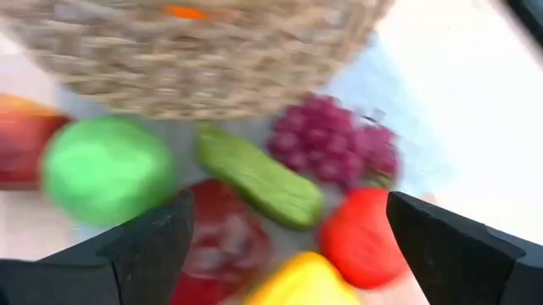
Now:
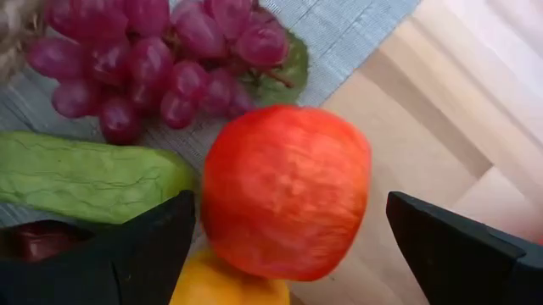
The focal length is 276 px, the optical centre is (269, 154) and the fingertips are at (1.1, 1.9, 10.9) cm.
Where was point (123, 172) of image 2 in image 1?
[296, 188]
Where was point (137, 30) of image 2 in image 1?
[333, 129]
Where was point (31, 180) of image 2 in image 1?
[247, 169]
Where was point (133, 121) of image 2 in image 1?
[303, 166]
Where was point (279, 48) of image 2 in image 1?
[391, 166]
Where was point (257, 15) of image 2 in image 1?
[390, 148]
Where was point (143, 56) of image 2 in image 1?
[334, 141]
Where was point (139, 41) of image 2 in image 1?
[332, 133]
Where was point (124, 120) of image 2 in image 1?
[302, 163]
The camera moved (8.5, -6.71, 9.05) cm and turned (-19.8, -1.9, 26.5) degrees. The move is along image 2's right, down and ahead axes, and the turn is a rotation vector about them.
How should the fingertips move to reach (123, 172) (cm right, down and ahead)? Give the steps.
Match in image 1: (296, 188)
Lens distortion: small
With the camera's turn undone = (296, 188) rotated by (19.8, 1.9, -26.5) degrees = (296, 76)
Shift in x = 296 − 123 = 173 px
Pixels from centre = 296 − 269 = 27 px
Depth = (focal length × move right − pixels from centre × move ahead) ÷ shift = (276 × 8.5 − 27 × 9.05) ÷ 173 = (2346 − 244.35) ÷ 173 = 2101.65 ÷ 173 = 12.1 cm
Right of the camera = (x − centre x) × depth ÷ focal length = (123 − 269) × 12.1 ÷ 276 = -6.4 cm
Down from the camera = (y − centre y) × depth ÷ focal length = (172 − 154) × 12.1 ÷ 276 = 0.8 cm
Offset = (right, down, depth) − fingertips = (-6.4, 0.8, 12.1) − (1.1, 1.9, 10.9) = (-7.5, -1.1, 1.2) cm
Is that point where the fingertips would close? no
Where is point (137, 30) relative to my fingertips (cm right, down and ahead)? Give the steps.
Match in image 1: (333, 129)
Lens distortion: small
With the camera's turn undone = (333, 129) rotated by (19.8, 1.9, -26.5) degrees = (307, -5)
Shift in x = 307 − 137 = 170 px
Pixels from centre = 307 − 269 = 38 px
Depth = (focal length × move right − pixels from centre × move ahead) ÷ shift = (276 × 8.5 − 38 × 9.05) ÷ 170 = (2346 − 343.9) ÷ 170 = 2002.1 ÷ 170 = 11.8 cm
Right of the camera = (x − centre x) × depth ÷ focal length = (137 − 269) × 11.8 ÷ 276 = -5.6 cm
Down from the camera = (y − centre y) × depth ÷ focal length = (30 − 154) × 11.8 ÷ 276 = -5.3 cm
Offset = (right, down, depth) − fingertips = (-5.6, -5.3, 11.8) − (1.1, 1.9, 10.9) = (-6.7, -7.2, 0.9) cm
Is that point where the fingertips would close? no
